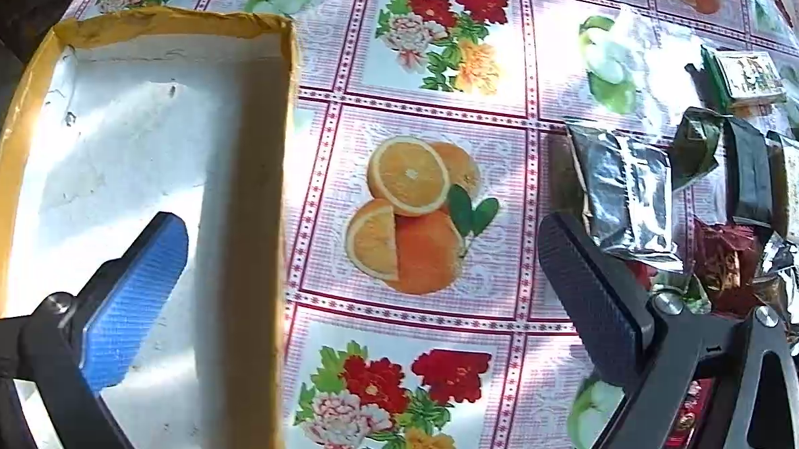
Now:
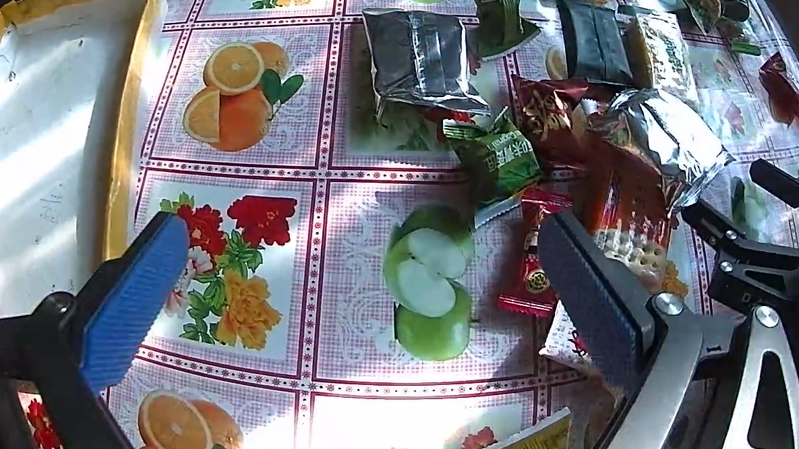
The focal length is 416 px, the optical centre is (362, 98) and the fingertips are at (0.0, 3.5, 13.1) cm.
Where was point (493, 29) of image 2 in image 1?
[689, 164]
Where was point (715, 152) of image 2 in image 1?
out of view
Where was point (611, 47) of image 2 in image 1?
[763, 182]
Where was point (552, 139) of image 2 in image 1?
[724, 296]
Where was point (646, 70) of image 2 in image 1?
[785, 210]
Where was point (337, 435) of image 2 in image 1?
out of view
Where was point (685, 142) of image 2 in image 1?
out of view
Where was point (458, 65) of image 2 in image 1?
[664, 213]
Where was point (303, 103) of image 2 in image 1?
[500, 238]
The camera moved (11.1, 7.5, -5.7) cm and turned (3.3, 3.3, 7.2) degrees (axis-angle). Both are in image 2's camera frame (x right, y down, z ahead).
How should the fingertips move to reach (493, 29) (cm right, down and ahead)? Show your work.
Same point in image 1: (689, 164)
Lens distortion: too large to triangulate
Estimated depth ≈ 27.1 cm
Right of the camera ≈ 9.0 cm
Down from the camera ≈ -4.7 cm
Offset = (right, down, depth) - fingertips = (9.0, -4.7, 27.1) - (0.0, 3.5, 13.1) = (9.0, -8.2, 14.0) cm
Between the fingers? no
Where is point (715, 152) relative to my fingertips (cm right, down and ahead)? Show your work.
Same point in image 1: out of view, so can't triangulate
Estimated depth ≈ 18.3 cm
Right of the camera ≈ 21.4 cm
Down from the camera ≈ 3.3 cm
Offset = (right, down, depth) - fingertips = (21.4, 3.3, 18.3) - (0.0, 3.5, 13.1) = (21.4, -0.2, 5.2) cm
Between the fingers? no
